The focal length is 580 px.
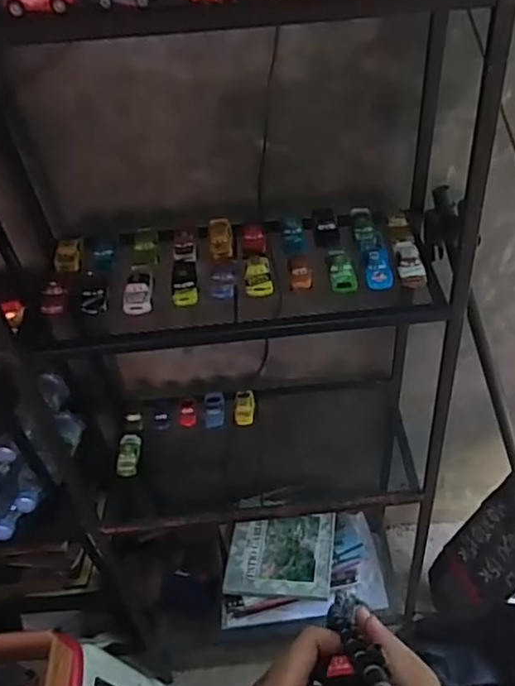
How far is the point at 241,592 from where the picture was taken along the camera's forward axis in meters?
1.241

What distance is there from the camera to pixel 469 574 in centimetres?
142.6

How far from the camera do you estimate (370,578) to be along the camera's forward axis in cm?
130.6

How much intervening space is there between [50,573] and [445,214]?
1086 mm

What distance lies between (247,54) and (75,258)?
36.6 centimetres

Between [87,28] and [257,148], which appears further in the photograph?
[257,148]

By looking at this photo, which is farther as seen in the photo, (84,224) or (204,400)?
(204,400)

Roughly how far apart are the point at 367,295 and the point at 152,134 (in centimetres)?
42.9

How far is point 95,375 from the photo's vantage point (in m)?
1.125

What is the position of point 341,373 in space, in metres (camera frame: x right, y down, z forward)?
(0.175, 0.065, 1.184)

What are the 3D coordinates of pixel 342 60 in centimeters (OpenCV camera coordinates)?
(11.7, -37.7, 80.8)

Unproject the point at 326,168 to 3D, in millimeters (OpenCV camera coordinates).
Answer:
(109, -267, 915)

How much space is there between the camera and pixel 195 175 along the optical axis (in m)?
0.926

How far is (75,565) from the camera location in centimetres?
124.3

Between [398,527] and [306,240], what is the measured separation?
104.6cm

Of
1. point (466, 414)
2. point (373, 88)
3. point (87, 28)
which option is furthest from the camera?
point (466, 414)

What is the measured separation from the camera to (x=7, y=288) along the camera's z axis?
3.168 feet

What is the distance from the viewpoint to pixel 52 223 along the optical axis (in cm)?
96.0

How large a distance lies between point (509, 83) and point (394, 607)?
3.632 ft

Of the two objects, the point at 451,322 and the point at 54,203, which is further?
the point at 54,203

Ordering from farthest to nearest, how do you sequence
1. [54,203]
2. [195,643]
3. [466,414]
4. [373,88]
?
[195,643] > [466,414] > [54,203] > [373,88]

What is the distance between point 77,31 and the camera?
59.4 cm

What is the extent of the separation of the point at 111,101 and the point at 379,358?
2.115ft
